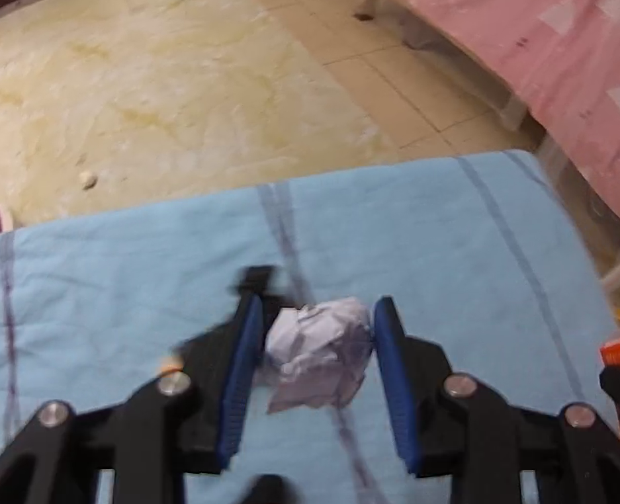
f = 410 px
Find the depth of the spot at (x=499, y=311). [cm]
26

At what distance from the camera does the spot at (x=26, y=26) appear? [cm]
154

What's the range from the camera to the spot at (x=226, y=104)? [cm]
136

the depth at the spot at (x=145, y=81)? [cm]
139

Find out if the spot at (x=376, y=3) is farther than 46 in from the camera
Yes

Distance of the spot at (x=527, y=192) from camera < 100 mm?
No

